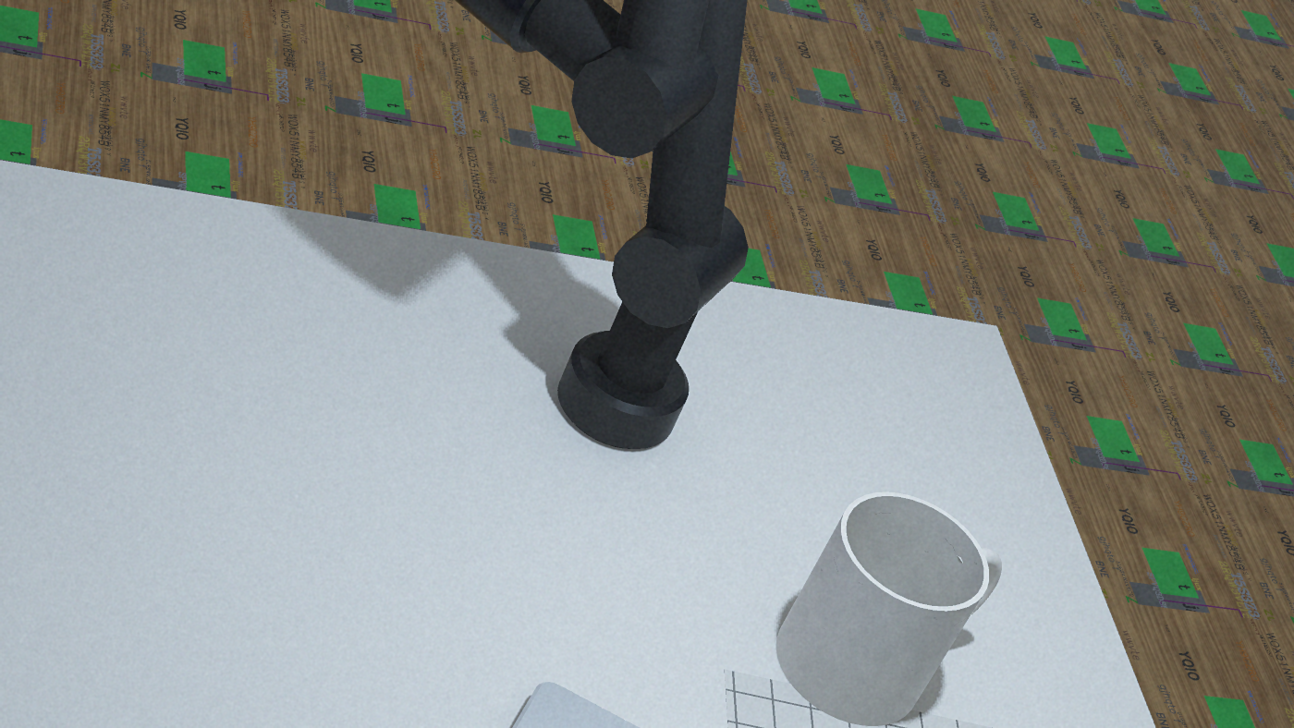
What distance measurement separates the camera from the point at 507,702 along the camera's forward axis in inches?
47.67

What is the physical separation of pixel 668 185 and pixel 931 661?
0.298 meters

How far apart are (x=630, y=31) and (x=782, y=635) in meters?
0.345

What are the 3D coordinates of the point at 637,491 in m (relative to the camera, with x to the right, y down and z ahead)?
(-0.006, 0.074, 1.367)

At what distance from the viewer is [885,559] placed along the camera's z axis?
131.8cm

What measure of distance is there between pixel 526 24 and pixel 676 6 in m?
0.092

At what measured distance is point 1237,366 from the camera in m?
3.140

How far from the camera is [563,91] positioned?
121.58 inches

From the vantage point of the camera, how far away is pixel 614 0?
330.6 cm

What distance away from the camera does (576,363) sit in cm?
138.2

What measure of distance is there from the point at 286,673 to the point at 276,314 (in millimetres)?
275

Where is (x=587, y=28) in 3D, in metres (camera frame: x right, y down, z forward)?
(-0.032, -0.178, 1.239)

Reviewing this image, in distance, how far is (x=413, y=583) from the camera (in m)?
1.251

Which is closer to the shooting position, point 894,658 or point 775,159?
point 894,658

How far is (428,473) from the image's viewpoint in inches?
51.92

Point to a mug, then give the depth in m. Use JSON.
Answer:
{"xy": [876, 630], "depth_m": 1.239}

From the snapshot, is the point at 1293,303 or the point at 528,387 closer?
the point at 528,387

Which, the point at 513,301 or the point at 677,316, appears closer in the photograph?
the point at 677,316
